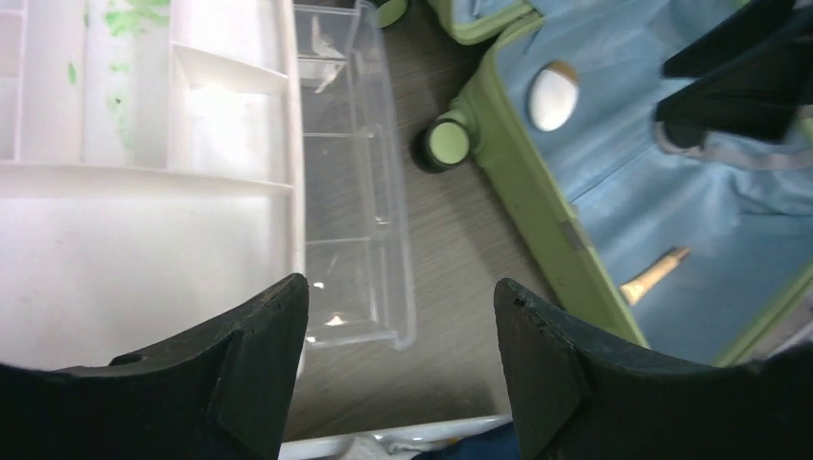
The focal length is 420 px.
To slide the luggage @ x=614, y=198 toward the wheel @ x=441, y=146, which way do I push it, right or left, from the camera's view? left
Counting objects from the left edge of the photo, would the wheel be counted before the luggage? yes
